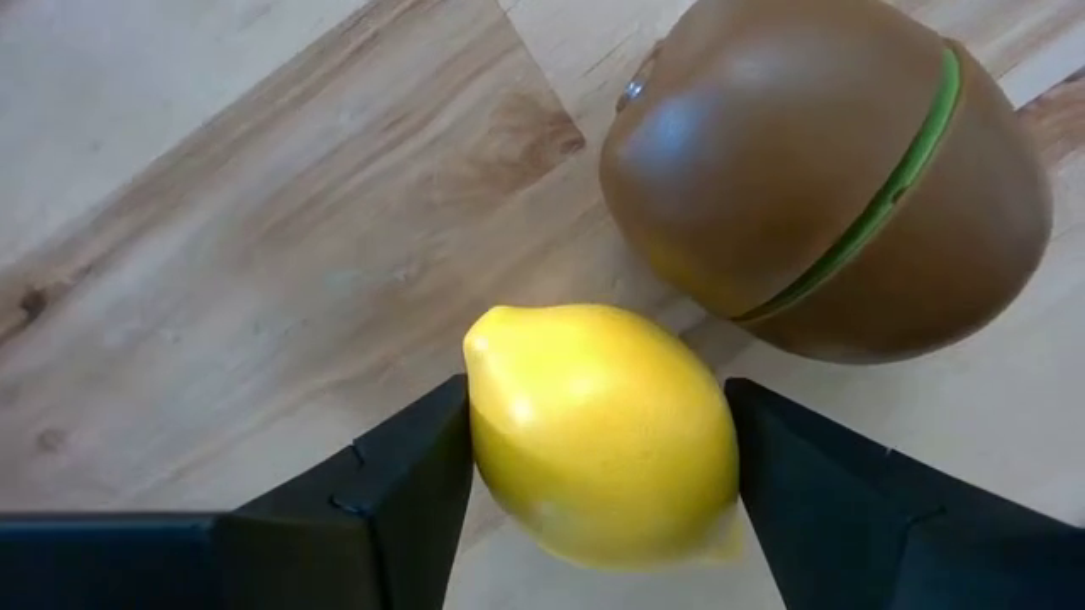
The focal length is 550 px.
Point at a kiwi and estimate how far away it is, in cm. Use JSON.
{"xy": [909, 168], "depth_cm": 7.0}
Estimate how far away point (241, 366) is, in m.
0.109
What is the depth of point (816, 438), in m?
0.074
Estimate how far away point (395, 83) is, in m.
0.100
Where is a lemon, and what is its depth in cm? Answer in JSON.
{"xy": [600, 415], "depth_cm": 8.0}
